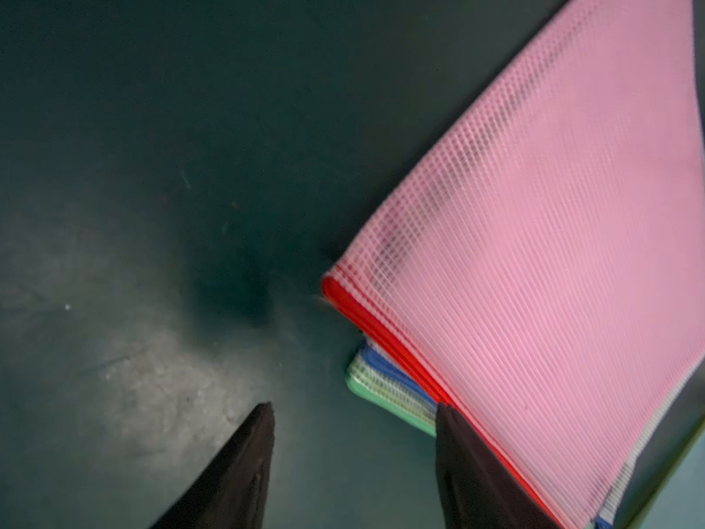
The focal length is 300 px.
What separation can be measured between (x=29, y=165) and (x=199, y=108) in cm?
4.5

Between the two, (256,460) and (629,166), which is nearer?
(256,460)

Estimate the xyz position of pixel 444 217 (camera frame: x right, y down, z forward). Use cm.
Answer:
(4.0, -1.9, 12.8)

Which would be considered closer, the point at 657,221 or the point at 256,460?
the point at 256,460

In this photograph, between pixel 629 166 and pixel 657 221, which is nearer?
pixel 629 166

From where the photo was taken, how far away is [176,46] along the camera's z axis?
0.084 m

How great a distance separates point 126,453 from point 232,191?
9.6cm

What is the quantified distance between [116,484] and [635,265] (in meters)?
0.287

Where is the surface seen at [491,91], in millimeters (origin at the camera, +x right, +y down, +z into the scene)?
(58, -68, 121)

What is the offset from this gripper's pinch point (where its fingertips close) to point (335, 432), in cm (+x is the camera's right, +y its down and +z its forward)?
(-1.0, 2.5, 4.4)

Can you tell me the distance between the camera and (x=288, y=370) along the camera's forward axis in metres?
0.123

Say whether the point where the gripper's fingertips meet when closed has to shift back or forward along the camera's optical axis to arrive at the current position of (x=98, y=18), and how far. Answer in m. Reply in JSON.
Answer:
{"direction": "back", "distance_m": 0.019}

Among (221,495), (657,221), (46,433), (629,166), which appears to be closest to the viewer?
(221,495)

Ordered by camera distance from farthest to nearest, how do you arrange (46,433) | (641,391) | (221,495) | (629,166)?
1. (641,391)
2. (629,166)
3. (46,433)
4. (221,495)

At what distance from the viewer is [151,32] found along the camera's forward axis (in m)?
0.082

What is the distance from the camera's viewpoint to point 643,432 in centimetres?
25.5

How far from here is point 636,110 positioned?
0.151 meters

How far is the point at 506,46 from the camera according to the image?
11.9cm

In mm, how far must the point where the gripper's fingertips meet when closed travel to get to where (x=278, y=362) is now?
42

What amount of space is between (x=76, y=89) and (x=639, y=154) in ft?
0.813

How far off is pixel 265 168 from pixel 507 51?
109 millimetres

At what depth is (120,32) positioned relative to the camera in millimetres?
79

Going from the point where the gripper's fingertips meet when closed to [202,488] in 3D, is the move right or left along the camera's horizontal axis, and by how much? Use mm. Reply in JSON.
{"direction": "left", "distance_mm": 35}

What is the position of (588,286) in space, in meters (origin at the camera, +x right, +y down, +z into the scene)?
(0.139, 0.012, 0.171)

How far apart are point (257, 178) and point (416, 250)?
0.069 m

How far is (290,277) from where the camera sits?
11.3cm

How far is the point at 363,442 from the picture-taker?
0.148 m
